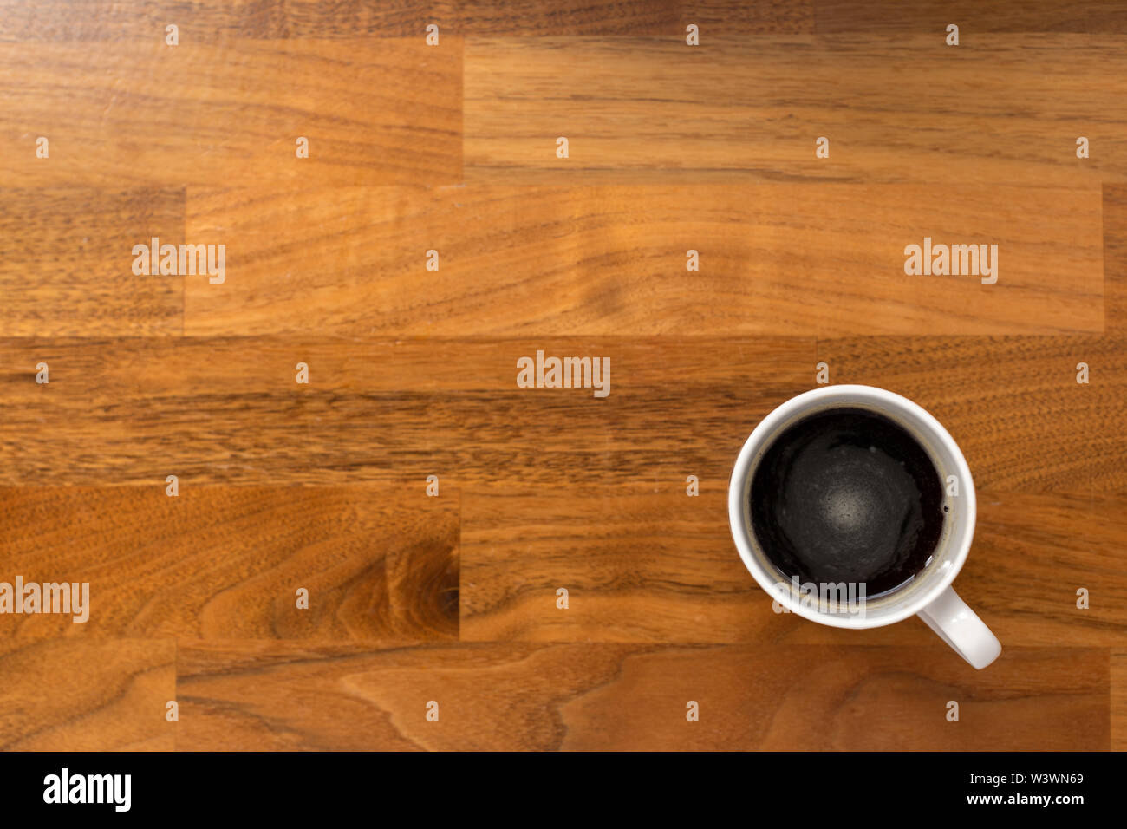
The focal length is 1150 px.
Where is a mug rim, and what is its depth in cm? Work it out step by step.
Position in the image: (746, 469)
Endpoints: (737, 462), (969, 548)
Span in pixels = sqrt((969 - 737)**2 + (548 - 462)**2) = 247 px
Real span ~ 8.7 cm
Depth = focal length * real span / span in pixels = 1150 * 8.7 / 247 = 40.5 cm
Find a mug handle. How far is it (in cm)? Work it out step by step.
Position in the image: (961, 629)
Endpoints: (934, 601), (993, 660)
Span in pixels = sqrt((993 - 934)**2 + (660 - 601)**2) = 83 px
Real span ~ 2.9 cm
Depth = focal length * real span / span in pixels = 1150 * 2.9 / 83 = 40.2 cm
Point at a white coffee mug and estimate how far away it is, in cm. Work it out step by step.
Position in the image: (917, 589)
Endpoints: (771, 413), (994, 659)
Span in pixels = sqrt((994 - 771)**2 + (659 - 413)**2) = 332 px
Real span ~ 11.8 cm
Depth = focal length * real span / span in pixels = 1150 * 11.8 / 332 = 40.9 cm
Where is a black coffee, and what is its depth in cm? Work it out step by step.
Position in the image: (846, 501)
Endpoints: (756, 472), (941, 532)
Span in pixels = sqrt((941 - 756)**2 + (532 - 472)**2) = 194 px
Real span ~ 7.3 cm
Depth = focal length * real span / span in pixels = 1150 * 7.3 / 194 = 43.3 cm
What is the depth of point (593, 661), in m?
0.46
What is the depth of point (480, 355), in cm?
45.9
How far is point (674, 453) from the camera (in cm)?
45.7
